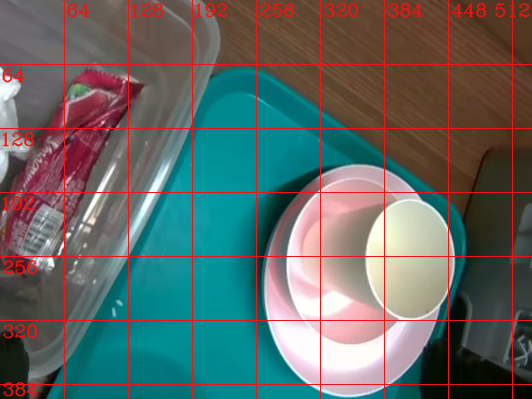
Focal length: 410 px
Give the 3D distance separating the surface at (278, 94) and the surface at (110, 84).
0.127 m or so.

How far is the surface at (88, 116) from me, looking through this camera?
0.244 m, roughly.

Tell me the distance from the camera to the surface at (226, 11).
Around 0.316 m.

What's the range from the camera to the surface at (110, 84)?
The depth is 0.255 m.

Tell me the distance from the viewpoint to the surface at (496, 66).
Maybe 0.476 m.

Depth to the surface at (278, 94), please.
That's 0.322 m.

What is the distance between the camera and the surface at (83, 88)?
I'd estimate 0.247 m.

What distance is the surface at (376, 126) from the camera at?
0.387 m, roughly.

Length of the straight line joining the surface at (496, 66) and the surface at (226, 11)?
That's roughly 0.323 m.

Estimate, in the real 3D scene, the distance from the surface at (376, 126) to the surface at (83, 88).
Around 0.255 m.

